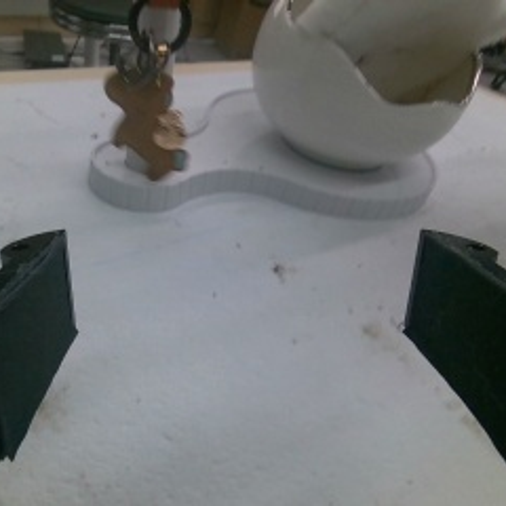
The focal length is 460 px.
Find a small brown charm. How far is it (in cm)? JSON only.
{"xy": [144, 121], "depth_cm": 23.5}
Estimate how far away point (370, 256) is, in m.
0.254
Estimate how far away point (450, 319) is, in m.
0.091
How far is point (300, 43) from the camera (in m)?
0.247
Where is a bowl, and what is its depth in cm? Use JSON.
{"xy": [344, 95], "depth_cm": 24.5}
